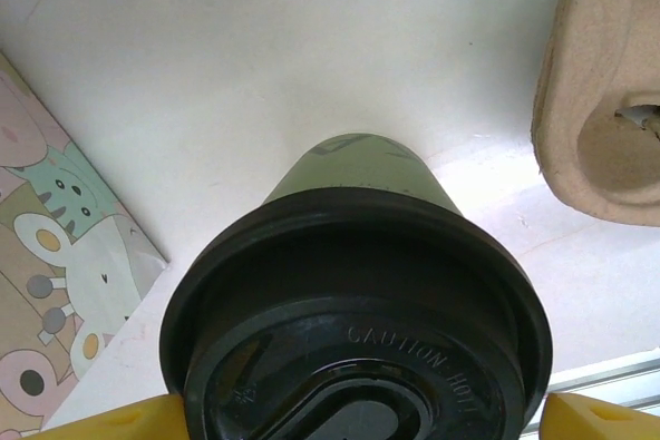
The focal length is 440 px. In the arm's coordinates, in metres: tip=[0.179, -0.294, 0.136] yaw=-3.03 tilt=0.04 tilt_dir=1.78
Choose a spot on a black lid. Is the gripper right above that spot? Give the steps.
Black lid: at (357, 357)
Going straight down, the gripper lands at: (364, 417)
Gap right in the picture ≈ -0.002 m
Gap up in the picture ≈ 0.021 m
Picture right, in the arm's axes = (cos(yaw), sin(yaw)) = (cos(-3.03), sin(-3.03)) = (-0.994, -0.111)
Picture up, in the arm's axes = (-sin(yaw), cos(yaw)) = (0.111, -0.994)
Move = gap right · picture right + gap up · picture up = -0.002 · (-0.994, -0.111) + 0.021 · (0.111, -0.994) = (0.004, -0.021) m
Goal = tip + move = (0.179, -0.294) + (0.004, -0.021) = (0.183, -0.315) m
Length of the move = √(0.004² + (-0.021)²) = 0.021 m
Lined up (within 0.02 m)? 0.021 ≥ 0.02, so no
